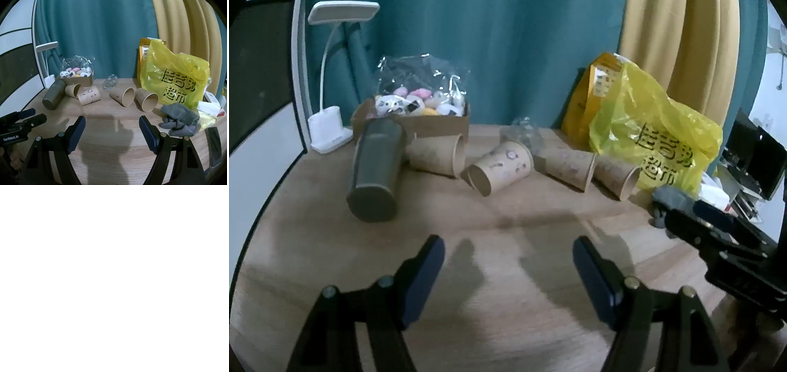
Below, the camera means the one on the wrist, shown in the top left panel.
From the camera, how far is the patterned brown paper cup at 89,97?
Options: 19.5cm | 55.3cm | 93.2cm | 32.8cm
32.8cm
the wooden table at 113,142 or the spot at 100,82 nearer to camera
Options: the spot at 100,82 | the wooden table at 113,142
the wooden table at 113,142
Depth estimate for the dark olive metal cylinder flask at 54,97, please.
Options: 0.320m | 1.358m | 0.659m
0.320m
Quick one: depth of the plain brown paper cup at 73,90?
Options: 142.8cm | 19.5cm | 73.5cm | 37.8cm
37.8cm
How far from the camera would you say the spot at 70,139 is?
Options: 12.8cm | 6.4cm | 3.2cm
6.4cm
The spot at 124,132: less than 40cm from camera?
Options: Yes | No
Yes
